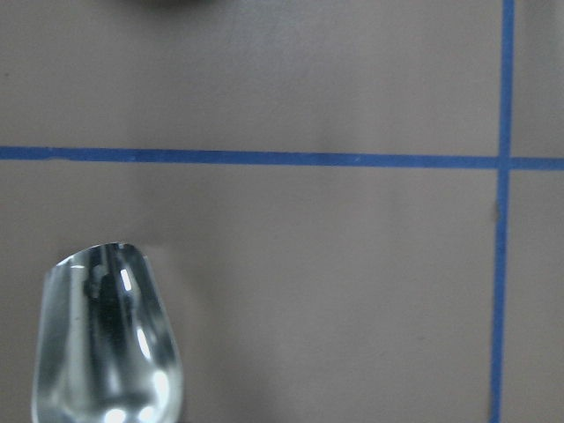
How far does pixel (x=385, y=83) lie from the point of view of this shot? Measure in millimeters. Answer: Depth: 319 mm.
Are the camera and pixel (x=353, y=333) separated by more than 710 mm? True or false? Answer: false
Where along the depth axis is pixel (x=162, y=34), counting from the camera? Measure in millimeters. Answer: It's about 307 mm away.
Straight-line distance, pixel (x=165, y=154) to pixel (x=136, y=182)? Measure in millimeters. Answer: Close to 30 mm.
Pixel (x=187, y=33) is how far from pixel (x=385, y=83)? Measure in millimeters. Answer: ~157 mm
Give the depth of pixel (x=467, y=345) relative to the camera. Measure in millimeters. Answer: The depth is 327 mm.
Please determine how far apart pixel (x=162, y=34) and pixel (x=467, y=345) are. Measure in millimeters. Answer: Around 339 mm.
